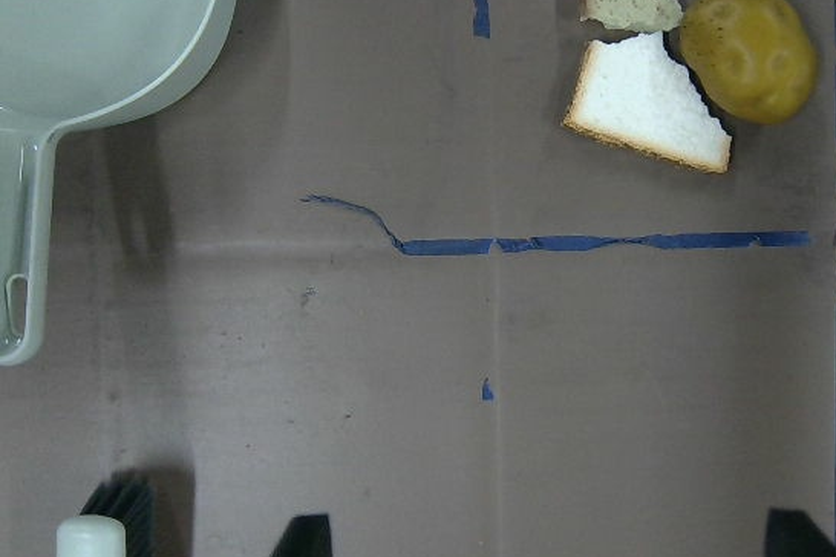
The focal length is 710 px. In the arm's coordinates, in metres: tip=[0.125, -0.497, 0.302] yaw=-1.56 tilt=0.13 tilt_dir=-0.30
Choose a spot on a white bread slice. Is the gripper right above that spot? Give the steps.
White bread slice: pixel (637, 103)
Spot straight below the gripper: (495, 367)
Error right in the image ≈ 0.093 m
Error up in the image ≈ 0.168 m
Image right, in the arm's axes = (cos(yaw), sin(yaw)) = (cos(-1.56), sin(-1.56)) = (0.011, -1.000)
Image up, in the arm's axes = (-sin(yaw), cos(yaw)) = (1.000, 0.011)
Move = error right * image right + error up * image up = 0.093 * (0.011, -1.000) + 0.168 * (1.000, 0.011) = (0.169, -0.091) m
Target = tip + move = (0.125, -0.497) + (0.169, -0.091) = (0.294, -0.588) m
Length of the move = sqrt(0.169^2 + (-0.091)^2) = 0.192 m
Lined up (within 0.02 m)? 0.192 >= 0.02, so no
